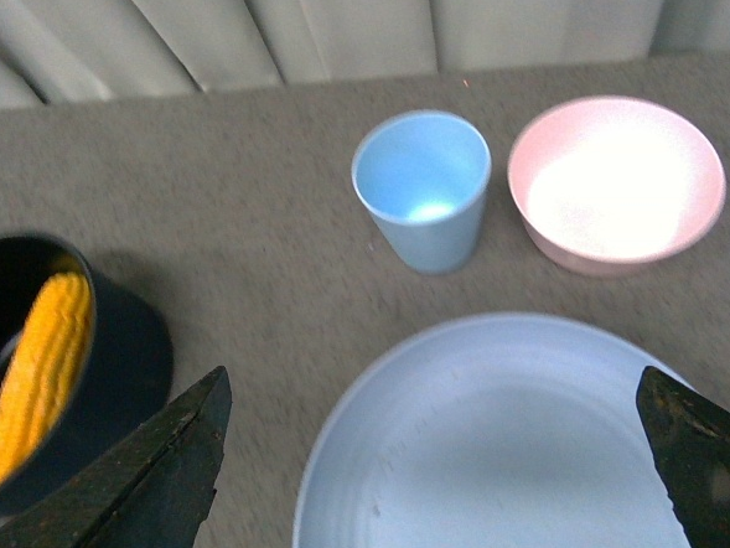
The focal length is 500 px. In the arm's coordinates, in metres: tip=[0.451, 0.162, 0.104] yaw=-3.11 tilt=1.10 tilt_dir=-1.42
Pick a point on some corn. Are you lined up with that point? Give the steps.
Corn: pixel (43, 367)
Going straight down, the gripper lands at: (482, 502)
Error right in the picture ≈ -0.260 m
Error up in the picture ≈ 0.075 m
Picture right, in the arm's axes = (cos(yaw), sin(yaw)) = (cos(-3.11), sin(-3.11)) = (-1.000, -0.032)
Picture up, in the arm's axes = (-sin(yaw), cos(yaw)) = (0.032, -1.000)
Move = error right × picture right + error up × picture up = -0.260 × (-1.000, -0.032) + 0.075 × (0.032, -1.000) = (0.262, -0.067) m
Target = tip + move = (0.451, 0.162) + (0.262, -0.067) = (0.713, 0.095) m
Length of the move = √(0.262² + (-0.067)²) = 0.270 m
Lined up (within 0.02 m)? 0.270 ≥ 0.02, so no
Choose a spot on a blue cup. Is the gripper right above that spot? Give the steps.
Blue cup: pixel (422, 169)
Going straight down, the gripper lands at: (482, 502)
Error right in the picture ≈ -0.016 m
Error up in the picture ≈ 0.187 m
Picture right, in the arm's axes = (cos(yaw), sin(yaw)) = (cos(-3.11), sin(-3.11)) = (-1.000, -0.032)
Picture up, in the arm's axes = (-sin(yaw), cos(yaw)) = (0.032, -1.000)
Move = error right × picture right + error up × picture up = -0.016 × (-1.000, -0.032) + 0.187 × (0.032, -1.000) = (0.022, -0.186) m
Target = tip + move = (0.451, 0.162) + (0.022, -0.186) = (0.473, -0.024) m
Length of the move = √(0.022² + (-0.186)²) = 0.187 m
Lined up (within 0.02 m)? 0.187 ≥ 0.02, so no
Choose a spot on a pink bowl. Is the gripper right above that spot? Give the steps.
Pink bowl: pixel (617, 182)
Going straight down, the gripper lands at: (482, 502)
Error right in the picture ≈ 0.110 m
Error up in the picture ≈ 0.194 m
Picture right, in the arm's axes = (cos(yaw), sin(yaw)) = (cos(-3.11), sin(-3.11)) = (-1.000, -0.032)
Picture up, in the arm's axes = (-sin(yaw), cos(yaw)) = (0.032, -1.000)
Move = error right × picture right + error up × picture up = 0.110 × (-1.000, -0.032) + 0.194 × (0.032, -1.000) = (-0.104, -0.198) m
Target = tip + move = (0.451, 0.162) + (-0.104, -0.198) = (0.347, -0.036) m
Length of the move = √((-0.104)² + (-0.198)²) = 0.224 m
Lined up (within 0.02 m)? 0.224 ≥ 0.02, so no
